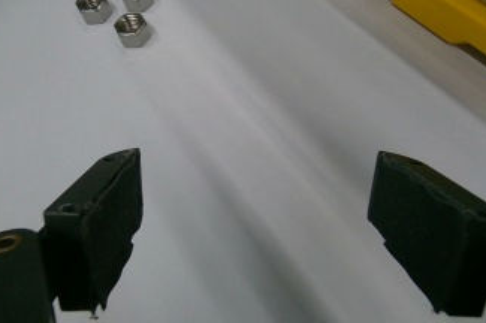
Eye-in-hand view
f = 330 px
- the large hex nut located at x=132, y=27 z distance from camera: 23 centimetres.
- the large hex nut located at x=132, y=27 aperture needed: 2 centimetres.
